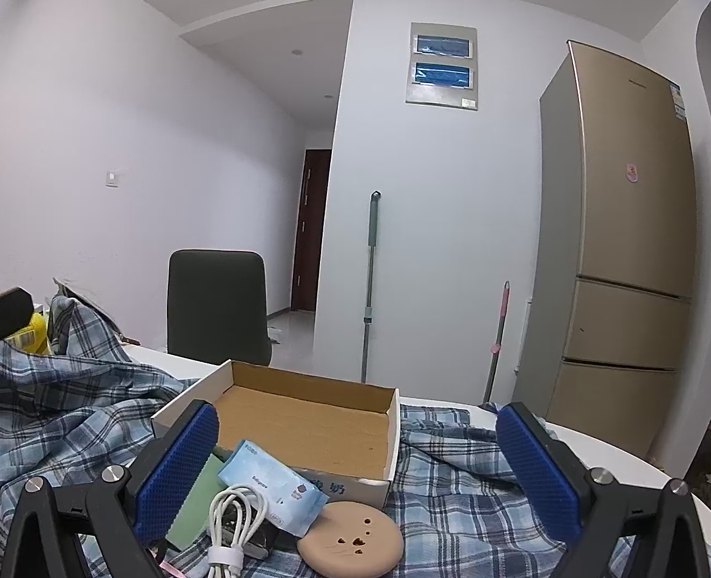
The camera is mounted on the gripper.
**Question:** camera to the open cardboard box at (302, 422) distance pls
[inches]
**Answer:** ~15.1 inches

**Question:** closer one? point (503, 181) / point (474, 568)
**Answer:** Point (474, 568)

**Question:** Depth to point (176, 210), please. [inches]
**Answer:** ~83.9 inches

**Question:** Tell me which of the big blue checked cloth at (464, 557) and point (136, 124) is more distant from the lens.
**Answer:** Point (136, 124)

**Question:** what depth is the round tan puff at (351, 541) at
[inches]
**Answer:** ~7.6 inches

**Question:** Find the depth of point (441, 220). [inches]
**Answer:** ~54.0 inches

